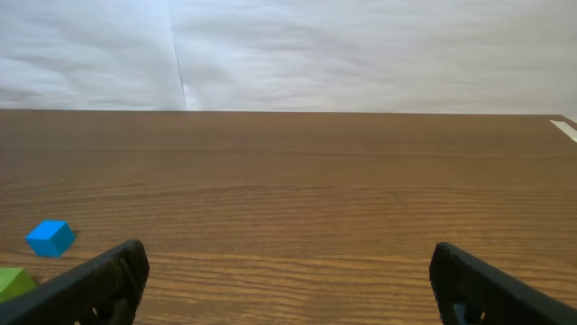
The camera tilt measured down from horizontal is 33°.
